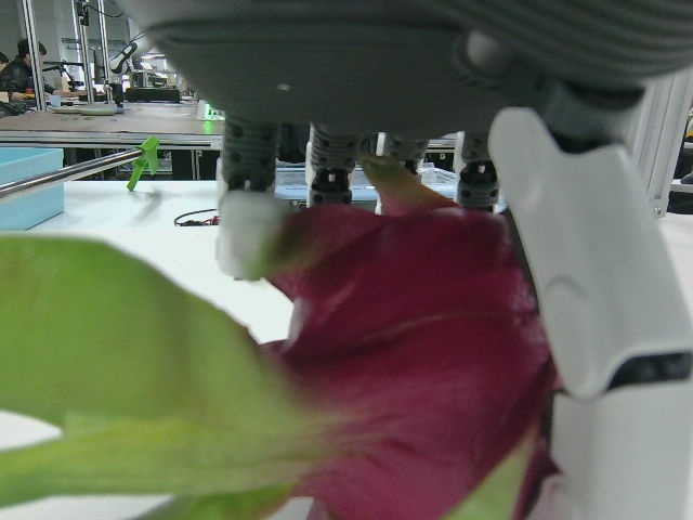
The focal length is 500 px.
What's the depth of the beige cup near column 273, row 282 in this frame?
Can't see any beige cup

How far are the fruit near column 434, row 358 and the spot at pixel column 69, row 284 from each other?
7.0 cm

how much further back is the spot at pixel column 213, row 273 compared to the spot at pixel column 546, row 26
31.3 cm

